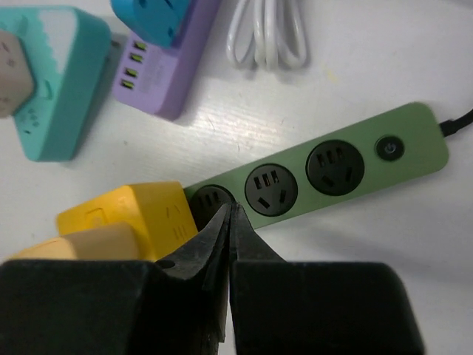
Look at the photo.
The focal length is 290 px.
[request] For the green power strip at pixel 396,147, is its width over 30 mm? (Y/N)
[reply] Y
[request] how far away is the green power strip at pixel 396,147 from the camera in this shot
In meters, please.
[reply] 0.178 m
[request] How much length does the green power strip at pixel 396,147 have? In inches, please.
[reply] 6.6 in
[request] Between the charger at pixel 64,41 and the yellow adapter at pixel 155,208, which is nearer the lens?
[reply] the yellow adapter
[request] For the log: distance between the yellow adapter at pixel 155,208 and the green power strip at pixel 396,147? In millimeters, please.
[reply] 151 mm
